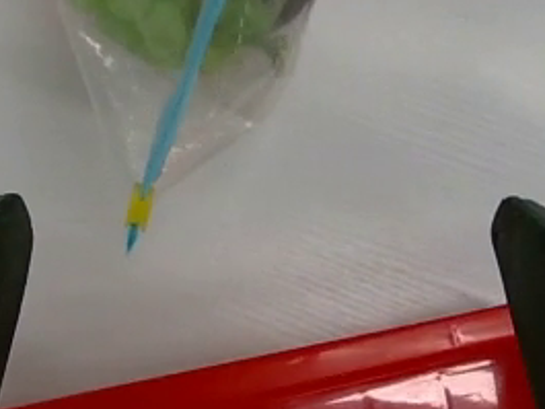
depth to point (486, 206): 0.409 m
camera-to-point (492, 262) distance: 0.404 m
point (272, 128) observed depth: 0.408 m
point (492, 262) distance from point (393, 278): 0.051 m
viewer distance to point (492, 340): 0.320 m
